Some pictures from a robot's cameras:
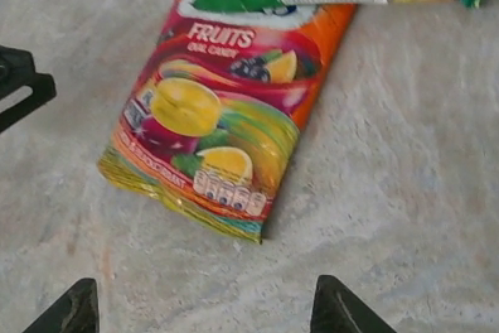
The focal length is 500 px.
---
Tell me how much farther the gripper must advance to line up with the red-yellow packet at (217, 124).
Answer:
16.3cm
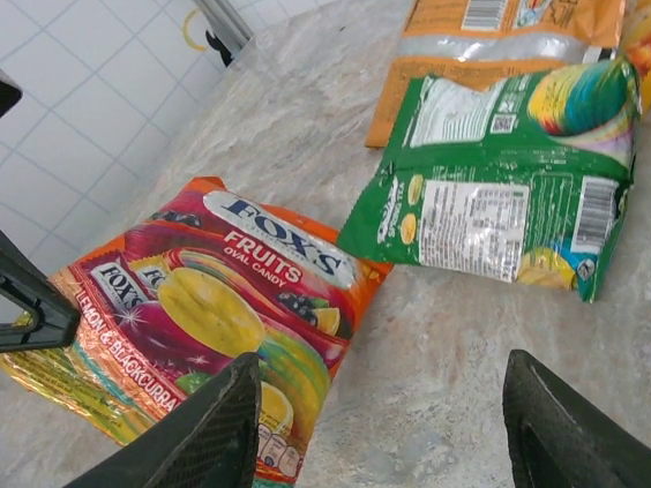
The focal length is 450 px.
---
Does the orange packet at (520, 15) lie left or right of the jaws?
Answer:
Right
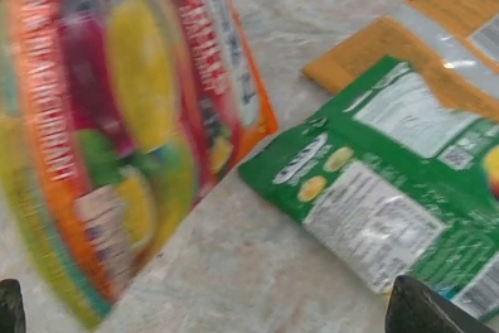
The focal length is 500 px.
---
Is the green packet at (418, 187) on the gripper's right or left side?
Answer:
Right
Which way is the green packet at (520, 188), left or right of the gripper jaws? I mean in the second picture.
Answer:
Right
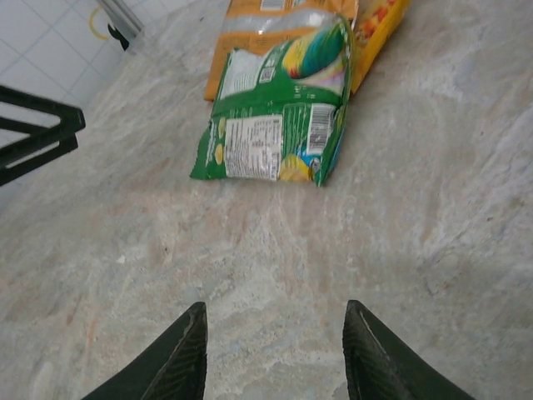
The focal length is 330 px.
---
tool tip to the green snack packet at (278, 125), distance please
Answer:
17.7cm
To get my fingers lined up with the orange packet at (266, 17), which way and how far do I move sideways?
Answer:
Left by 0.9cm
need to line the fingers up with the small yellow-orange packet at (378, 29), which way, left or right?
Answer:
Right
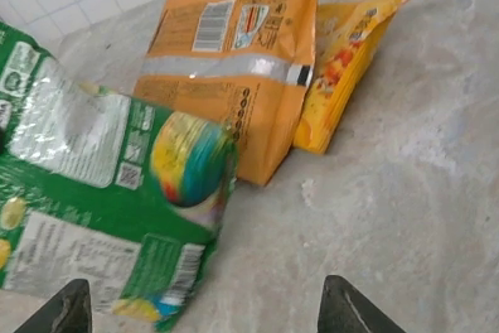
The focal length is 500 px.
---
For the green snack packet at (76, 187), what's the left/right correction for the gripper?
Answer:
Left by 6.6cm
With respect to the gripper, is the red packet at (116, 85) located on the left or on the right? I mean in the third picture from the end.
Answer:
Left
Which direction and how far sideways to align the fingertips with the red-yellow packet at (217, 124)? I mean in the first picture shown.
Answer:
Right by 0.7cm
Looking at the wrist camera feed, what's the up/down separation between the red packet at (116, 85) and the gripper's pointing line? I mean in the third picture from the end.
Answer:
Up by 1.6cm
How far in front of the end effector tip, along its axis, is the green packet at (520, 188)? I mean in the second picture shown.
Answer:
14.1cm
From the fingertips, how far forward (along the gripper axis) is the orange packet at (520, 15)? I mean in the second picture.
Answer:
25.1cm
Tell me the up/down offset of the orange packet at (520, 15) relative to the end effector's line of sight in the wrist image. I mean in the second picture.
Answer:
Up by 6.0cm
